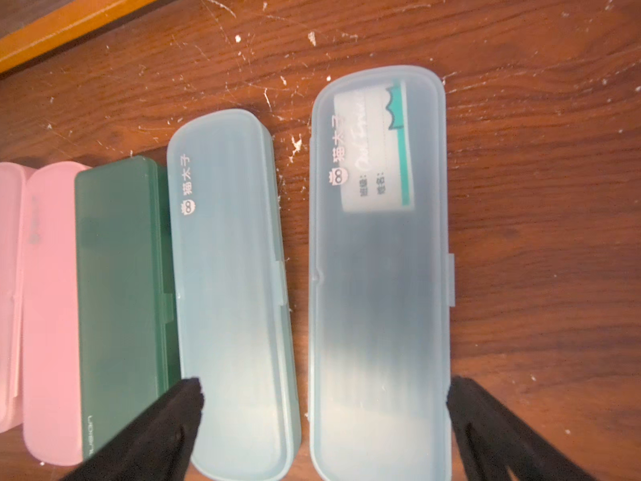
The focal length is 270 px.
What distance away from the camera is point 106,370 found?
0.182 m

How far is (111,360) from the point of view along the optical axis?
7.16 inches

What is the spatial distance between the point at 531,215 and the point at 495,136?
1.76 inches

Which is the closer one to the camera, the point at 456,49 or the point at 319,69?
the point at 456,49

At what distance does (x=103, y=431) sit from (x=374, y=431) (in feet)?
0.594

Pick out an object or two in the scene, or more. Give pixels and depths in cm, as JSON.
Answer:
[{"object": "end teal case", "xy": [379, 271], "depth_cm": 14.8}]

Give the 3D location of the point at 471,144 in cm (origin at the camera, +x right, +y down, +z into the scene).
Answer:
(8.6, -5.1, 15.7)

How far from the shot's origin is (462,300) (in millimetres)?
153

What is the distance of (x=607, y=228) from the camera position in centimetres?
13.8

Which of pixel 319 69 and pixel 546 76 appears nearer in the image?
pixel 546 76

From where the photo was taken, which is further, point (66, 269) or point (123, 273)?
point (66, 269)

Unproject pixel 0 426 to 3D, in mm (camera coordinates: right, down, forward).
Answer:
(-266, 144, 215)

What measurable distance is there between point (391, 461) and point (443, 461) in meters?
0.027

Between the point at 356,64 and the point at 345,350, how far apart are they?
0.168m

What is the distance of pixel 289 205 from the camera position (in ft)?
0.617

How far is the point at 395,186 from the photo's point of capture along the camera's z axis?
0.487ft

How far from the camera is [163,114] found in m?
0.219

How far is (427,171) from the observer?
0.144 meters
